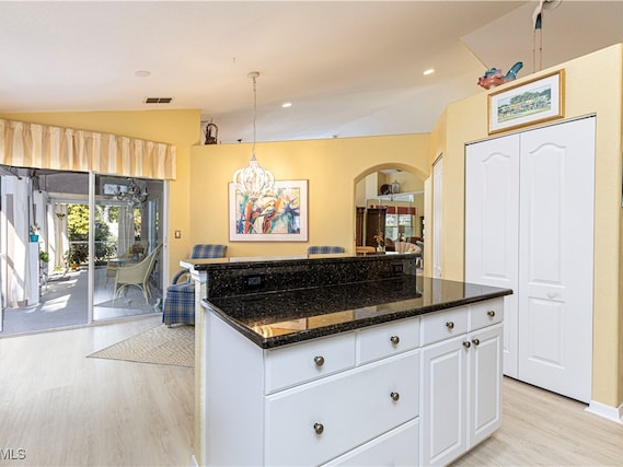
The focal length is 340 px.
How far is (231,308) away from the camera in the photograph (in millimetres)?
1458

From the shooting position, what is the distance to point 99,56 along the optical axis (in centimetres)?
292

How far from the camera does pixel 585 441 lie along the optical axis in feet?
6.81

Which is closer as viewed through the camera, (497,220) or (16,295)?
(497,220)

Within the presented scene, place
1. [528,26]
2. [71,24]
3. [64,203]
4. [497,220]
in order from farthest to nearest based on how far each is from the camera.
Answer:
[64,203] → [528,26] → [497,220] → [71,24]

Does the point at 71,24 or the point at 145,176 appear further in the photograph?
the point at 145,176

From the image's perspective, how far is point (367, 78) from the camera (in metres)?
4.83

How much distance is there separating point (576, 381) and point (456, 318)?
60.4 inches

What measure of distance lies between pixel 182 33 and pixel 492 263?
10.7 feet

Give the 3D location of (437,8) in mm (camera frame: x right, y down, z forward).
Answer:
(1144, -2056, 3142)

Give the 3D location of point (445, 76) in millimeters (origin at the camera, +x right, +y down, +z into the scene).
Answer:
(2071, -2452, 5366)

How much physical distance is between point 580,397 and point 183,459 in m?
2.68

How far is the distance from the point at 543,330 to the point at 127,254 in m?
4.83

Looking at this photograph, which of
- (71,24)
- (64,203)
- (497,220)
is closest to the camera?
(71,24)

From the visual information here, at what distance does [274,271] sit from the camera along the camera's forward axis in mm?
1788

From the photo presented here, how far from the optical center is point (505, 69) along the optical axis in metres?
4.35

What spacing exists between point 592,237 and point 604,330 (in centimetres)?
63

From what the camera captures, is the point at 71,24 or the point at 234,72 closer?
the point at 71,24

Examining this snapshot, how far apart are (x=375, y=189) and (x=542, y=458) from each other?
9.98m

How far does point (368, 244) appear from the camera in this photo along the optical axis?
441 inches

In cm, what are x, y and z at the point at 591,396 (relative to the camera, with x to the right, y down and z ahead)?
(192, 112, 241)

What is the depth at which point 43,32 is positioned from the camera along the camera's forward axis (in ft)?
7.97

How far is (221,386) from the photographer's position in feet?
4.80
